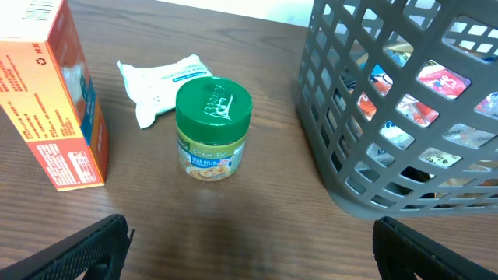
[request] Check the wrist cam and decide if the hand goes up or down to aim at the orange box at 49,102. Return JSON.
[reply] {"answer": "up"}
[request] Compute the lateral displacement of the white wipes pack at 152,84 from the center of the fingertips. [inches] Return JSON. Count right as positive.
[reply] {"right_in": -4.4}
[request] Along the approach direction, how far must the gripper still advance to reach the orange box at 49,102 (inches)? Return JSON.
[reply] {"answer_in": 3.3}
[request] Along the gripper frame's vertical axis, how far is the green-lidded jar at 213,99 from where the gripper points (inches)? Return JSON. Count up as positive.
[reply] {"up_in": 0.3}
